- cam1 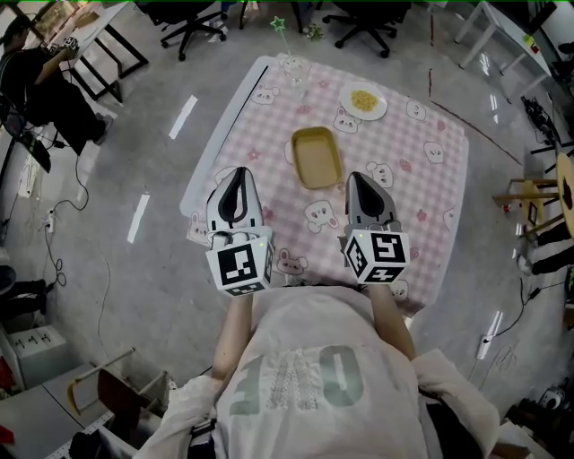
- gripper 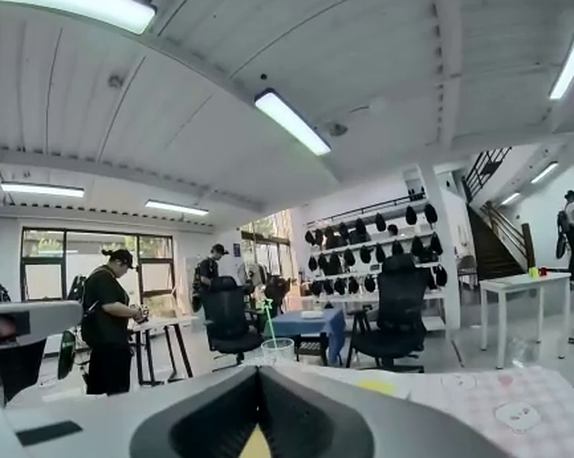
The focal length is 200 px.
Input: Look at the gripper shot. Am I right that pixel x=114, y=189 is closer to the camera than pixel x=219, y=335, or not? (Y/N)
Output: N.
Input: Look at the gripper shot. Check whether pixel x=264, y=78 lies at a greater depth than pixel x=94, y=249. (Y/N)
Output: N.
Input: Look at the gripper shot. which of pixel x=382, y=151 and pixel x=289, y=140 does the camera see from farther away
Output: pixel x=382, y=151
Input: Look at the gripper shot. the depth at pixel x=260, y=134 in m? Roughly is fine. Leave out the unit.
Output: 2.6
